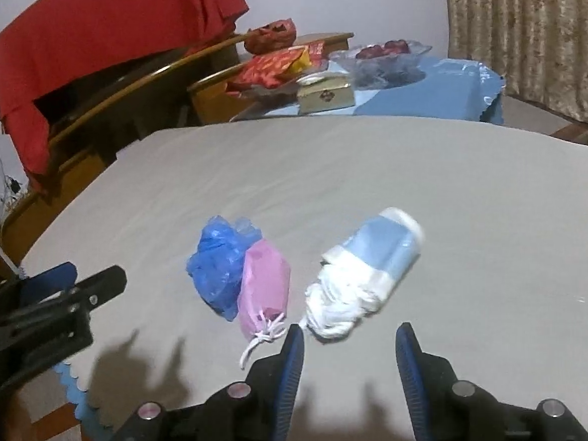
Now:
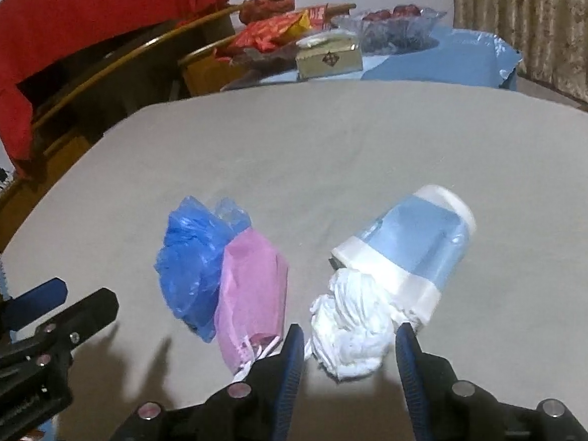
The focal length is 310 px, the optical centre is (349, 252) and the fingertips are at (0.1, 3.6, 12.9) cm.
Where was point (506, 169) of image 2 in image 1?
[464, 191]
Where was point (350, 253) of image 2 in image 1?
[334, 255]
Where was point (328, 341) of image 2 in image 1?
[316, 313]
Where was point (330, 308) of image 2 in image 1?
[318, 290]
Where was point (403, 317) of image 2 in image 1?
[367, 295]
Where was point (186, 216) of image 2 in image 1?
[216, 229]
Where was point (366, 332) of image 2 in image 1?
[340, 303]
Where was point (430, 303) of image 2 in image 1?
[386, 286]
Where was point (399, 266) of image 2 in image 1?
[367, 264]
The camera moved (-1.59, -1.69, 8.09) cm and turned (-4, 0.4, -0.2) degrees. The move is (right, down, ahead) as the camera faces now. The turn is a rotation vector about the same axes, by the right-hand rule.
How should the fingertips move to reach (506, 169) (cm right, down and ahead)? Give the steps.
Same point in image 1: (464, 191)
Lens distortion: too large to triangulate
Depth by eye ≈ 26.2 cm
Right of the camera ≈ 15.1 cm
Down from the camera ≈ -8.0 cm
From the fingertips = (right, down, depth) - fingertips = (15.1, -8.0, 26.2) - (0.1, 3.6, 12.9) = (15.0, -11.6, 13.3) cm
Between the fingers? no
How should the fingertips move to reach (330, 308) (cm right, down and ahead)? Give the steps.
Same point in image 1: (318, 290)
Lens distortion: small
Without the rotation = (318, 290) rotated by (4, -0.4, 0.2) degrees = (316, 268)
Shift in y = 268 - 308 = -40 px
Pixels from centre = 268 - 252 = 16 px
Depth = (focal length × move down - pixels from centre × move ahead) / shift = (310 × (-1.69) - 16 × 8.09) / (-40) = (-523.9 - 129.44) / (-40) = -653.34 / (-40) = 16.3 cm
Right of the camera = (x - centre x) × depth / focal length = (330 - 349) × 16.3 / 310 = -1.0 cm
Down from the camera = (y - centre y) × depth / focal length = (308 - 252) × 16.3 / 310 = 2.9 cm
From the fingertips = (right, down, depth) - fingertips = (-1.0, 2.9, 16.3) - (0.1, 3.6, 12.9) = (-1.1, -0.7, 3.4) cm
Between the fingers? no
